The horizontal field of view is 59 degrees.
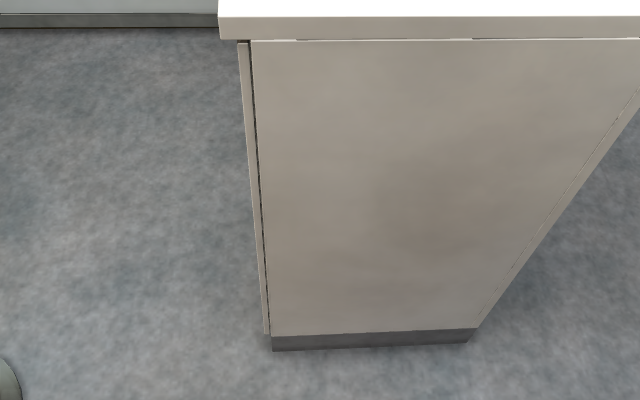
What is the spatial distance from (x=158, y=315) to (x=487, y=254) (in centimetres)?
80.8

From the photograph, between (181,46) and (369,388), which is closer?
(369,388)

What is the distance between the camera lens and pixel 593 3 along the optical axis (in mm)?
587

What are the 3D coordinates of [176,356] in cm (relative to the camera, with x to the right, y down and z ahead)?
(-33.5, 36.5, 132.8)

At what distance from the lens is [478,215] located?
887 mm

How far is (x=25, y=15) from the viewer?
1.874 metres

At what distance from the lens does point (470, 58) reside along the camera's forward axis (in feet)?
2.016

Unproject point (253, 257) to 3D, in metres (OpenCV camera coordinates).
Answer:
(-0.173, 0.150, 1.483)

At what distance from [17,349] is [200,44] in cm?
110.4

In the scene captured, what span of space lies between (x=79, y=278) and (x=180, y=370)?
362mm

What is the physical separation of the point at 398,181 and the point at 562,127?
22.1cm

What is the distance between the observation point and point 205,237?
1510 mm

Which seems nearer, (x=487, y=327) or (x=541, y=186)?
(x=541, y=186)

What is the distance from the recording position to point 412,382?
51.95 inches

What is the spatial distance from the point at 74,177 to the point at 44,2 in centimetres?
65.8

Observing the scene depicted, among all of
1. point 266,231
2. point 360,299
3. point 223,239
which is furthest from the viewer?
point 223,239

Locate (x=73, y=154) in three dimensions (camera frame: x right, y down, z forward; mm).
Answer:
(-711, -131, 1643)

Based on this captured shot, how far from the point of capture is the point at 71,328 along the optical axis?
4.444 feet

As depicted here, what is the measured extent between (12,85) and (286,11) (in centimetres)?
154.9

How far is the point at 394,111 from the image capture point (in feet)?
2.220

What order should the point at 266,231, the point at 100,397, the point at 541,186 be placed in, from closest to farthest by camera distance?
the point at 541,186 < the point at 266,231 < the point at 100,397

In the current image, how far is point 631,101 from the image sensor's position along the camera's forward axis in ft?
2.258

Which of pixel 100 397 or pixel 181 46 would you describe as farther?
pixel 181 46
